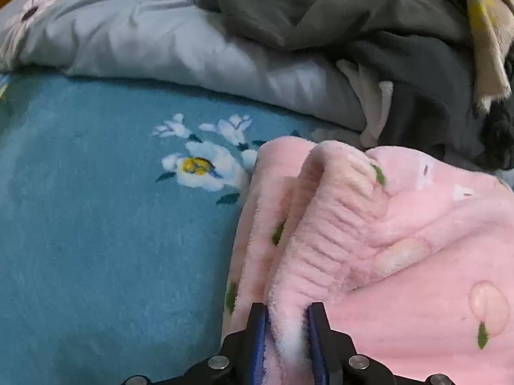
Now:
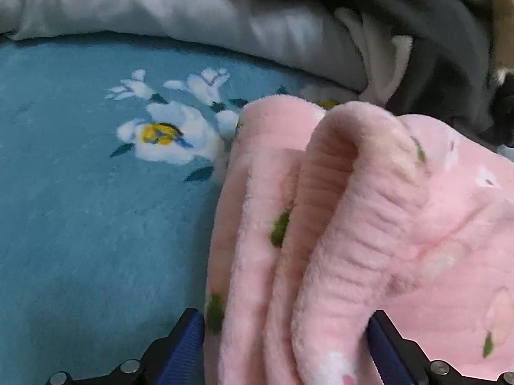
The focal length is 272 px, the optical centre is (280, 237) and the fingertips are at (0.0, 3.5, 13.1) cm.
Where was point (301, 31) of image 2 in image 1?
[309, 83]
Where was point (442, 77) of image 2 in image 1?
[422, 112]
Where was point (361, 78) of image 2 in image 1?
[360, 120]
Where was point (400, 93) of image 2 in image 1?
[388, 130]
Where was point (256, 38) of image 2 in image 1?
[272, 89]
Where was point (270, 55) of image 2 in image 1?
[284, 103]
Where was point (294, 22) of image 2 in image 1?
[302, 75]
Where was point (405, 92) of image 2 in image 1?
[393, 128]
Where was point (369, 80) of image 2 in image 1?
[366, 121]
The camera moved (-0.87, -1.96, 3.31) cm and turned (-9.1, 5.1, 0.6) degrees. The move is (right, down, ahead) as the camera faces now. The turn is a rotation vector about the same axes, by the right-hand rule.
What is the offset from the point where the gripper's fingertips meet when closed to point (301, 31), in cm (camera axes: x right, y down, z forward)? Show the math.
Same point in image 1: (309, 83)
Lens distortion: significant, but it mostly cancels in the depth
With the camera's turn undone = (309, 83) rotated by (9.1, -5.1, -0.6) degrees = (284, 21)
Shift in x = 284 - 301 = -17 px
Pixels from centre = 284 - 280 = 4 px
Depth = (focal length * move right - pixels from centre * move ahead) / shift = (272 * (-0.87) - 4 * 3.31) / (-17) = (-236.64 - 13.24) / (-17) = -249.88 / (-17) = 14.7 cm
Right of the camera ≈ 1.4 cm
Down from the camera ≈ -14.1 cm
Offset = (right, down, depth) - fingertips = (1.4, -14.1, 14.7) - (0.0, 3.5, 13.1) = (1.4, -17.6, 1.6) cm
If I closed now, would that point be between the fingertips? no
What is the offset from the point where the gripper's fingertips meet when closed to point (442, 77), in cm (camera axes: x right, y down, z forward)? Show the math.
Same point in image 1: (422, 112)
Lens distortion: too large to triangulate
Estimated depth ≈ 13.6 cm
Right of the camera ≈ 10.9 cm
Down from the camera ≈ -10.8 cm
Offset = (right, down, depth) - fingertips = (10.9, -10.8, 13.6) - (0.0, 3.5, 13.1) = (10.9, -14.3, 0.5) cm
If I closed now, would that point be between the fingertips? no
